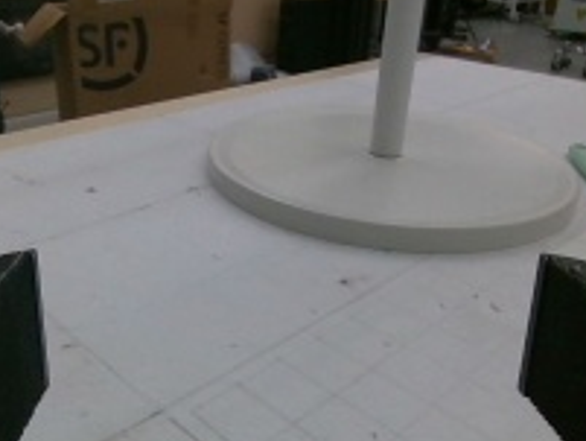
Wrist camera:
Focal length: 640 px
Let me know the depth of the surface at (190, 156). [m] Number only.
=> 0.400
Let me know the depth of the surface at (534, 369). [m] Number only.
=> 0.110
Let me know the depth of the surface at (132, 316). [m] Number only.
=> 0.232
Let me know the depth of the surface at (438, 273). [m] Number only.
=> 0.283
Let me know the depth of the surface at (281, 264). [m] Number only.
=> 0.278
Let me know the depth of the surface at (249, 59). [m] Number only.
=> 2.811
